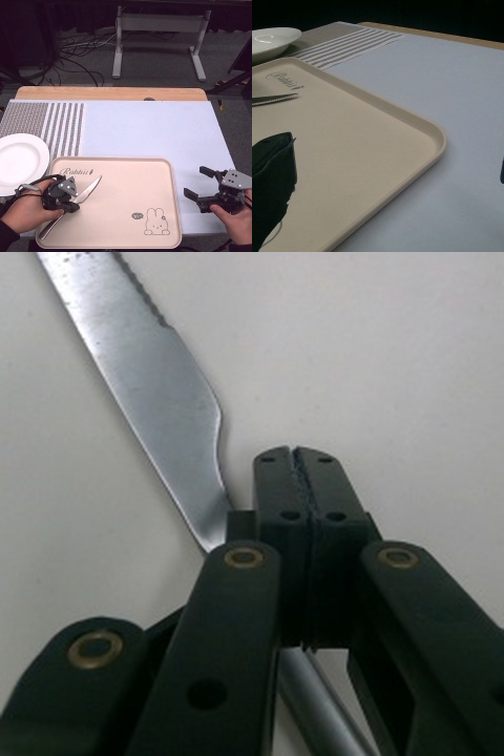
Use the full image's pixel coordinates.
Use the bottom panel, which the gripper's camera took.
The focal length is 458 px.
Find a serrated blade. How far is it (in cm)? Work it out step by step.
Location: (154, 389)
Edge pixels: (117, 405), (194, 361)
Span in the image = sqrt((194 - 117)^2 + (405 - 361)^2) = 89 px
True span ≈ 2.1 cm
Depth = focal length * true span / span in the image = 458 * 2.1 / 89 = 10.8 cm
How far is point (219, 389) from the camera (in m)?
0.111
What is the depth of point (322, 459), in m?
0.107
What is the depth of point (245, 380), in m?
0.111
